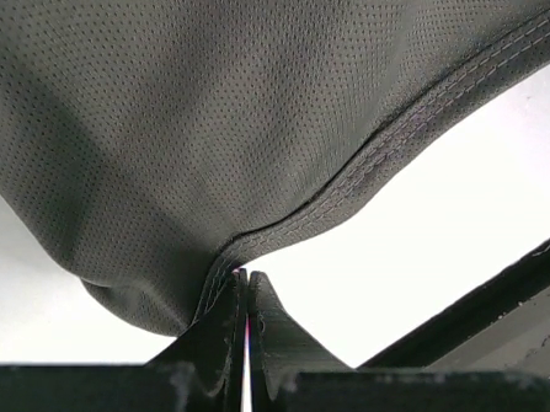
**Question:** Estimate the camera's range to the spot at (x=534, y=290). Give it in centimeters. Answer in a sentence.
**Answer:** Relative to the camera, the spot at (x=534, y=290) sits at a depth of 28.8 cm.

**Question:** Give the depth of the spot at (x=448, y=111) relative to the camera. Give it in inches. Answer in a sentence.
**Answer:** Along the camera's viewing axis, the spot at (x=448, y=111) is 5.1 in out.

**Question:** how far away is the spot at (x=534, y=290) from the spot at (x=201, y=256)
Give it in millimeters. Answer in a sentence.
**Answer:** The 3D distance between the spot at (x=201, y=256) and the spot at (x=534, y=290) comes to 240 mm.

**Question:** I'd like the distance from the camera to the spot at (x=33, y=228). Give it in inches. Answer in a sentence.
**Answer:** The depth of the spot at (x=33, y=228) is 4.2 in.

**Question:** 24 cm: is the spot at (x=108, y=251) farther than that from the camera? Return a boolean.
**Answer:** False

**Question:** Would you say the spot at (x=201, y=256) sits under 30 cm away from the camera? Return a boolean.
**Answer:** True

